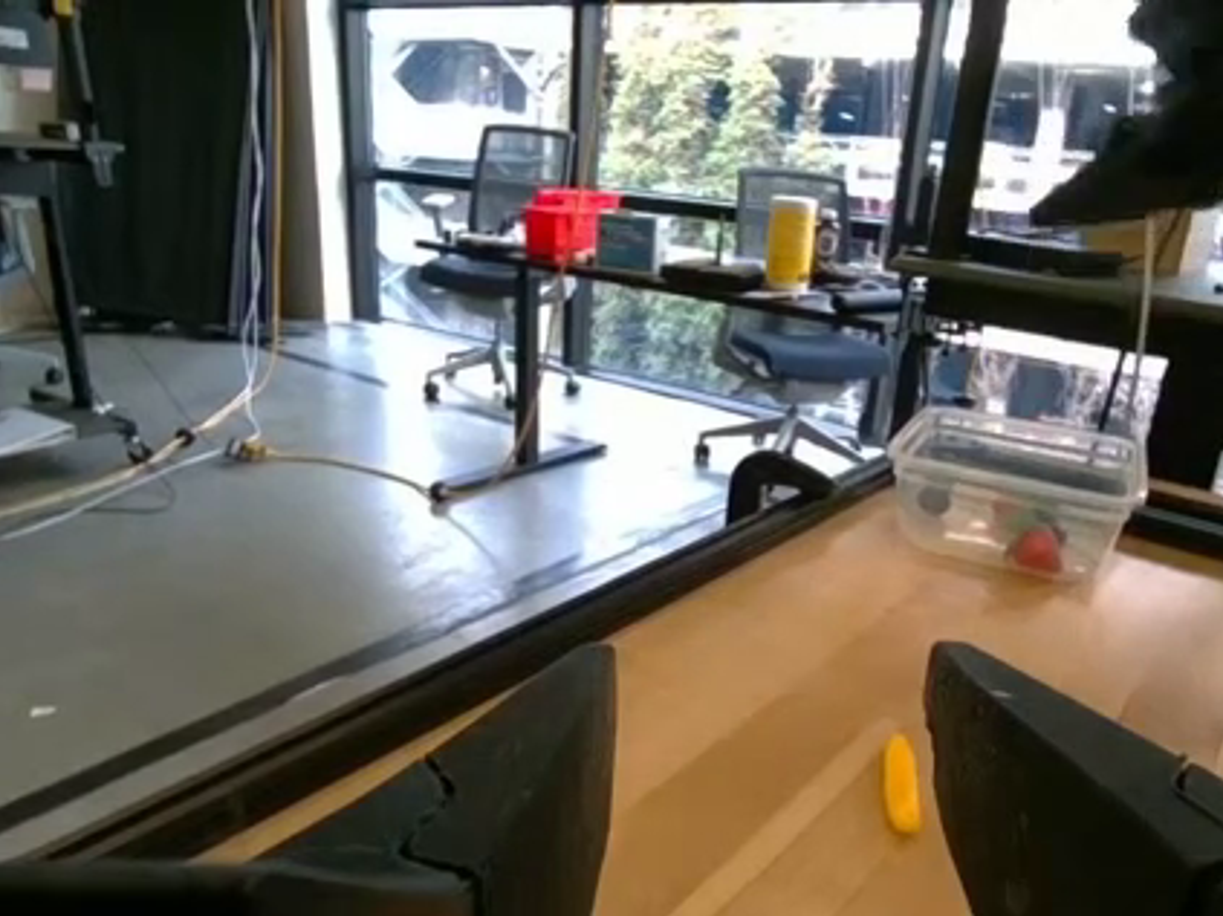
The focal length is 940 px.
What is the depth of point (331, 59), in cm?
445.9
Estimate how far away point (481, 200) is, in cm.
368.5
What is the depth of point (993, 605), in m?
0.58
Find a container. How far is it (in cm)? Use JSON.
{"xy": [1019, 492], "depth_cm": 60.4}
